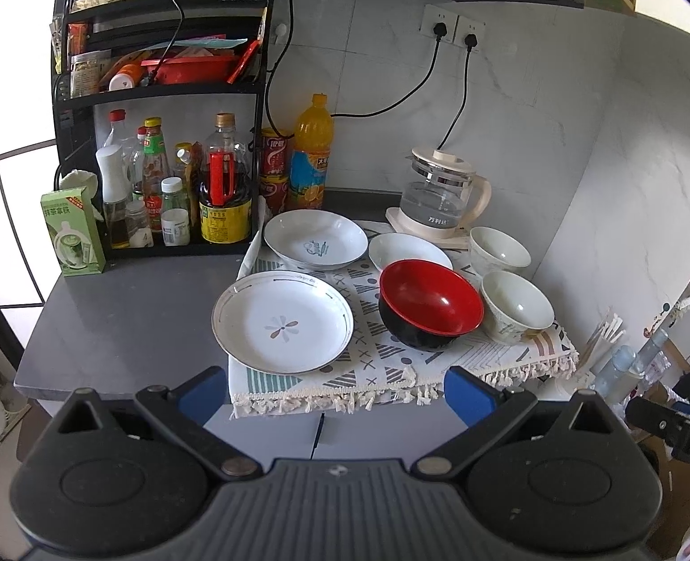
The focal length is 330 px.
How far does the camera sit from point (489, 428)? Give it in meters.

0.072 meters

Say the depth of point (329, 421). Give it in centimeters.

54.7 centimeters

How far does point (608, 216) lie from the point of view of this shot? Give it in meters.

0.912 meters

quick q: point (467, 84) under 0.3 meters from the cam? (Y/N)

N

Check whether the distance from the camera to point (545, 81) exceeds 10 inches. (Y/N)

Y

